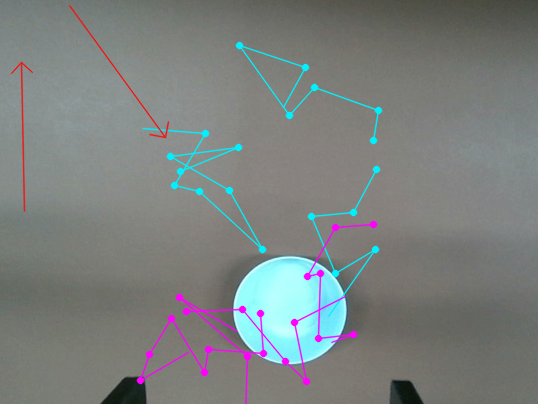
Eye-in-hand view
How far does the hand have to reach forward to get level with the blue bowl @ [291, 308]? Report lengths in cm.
31.5 centimeters.
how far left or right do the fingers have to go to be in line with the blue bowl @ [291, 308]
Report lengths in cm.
0.5 centimeters right.
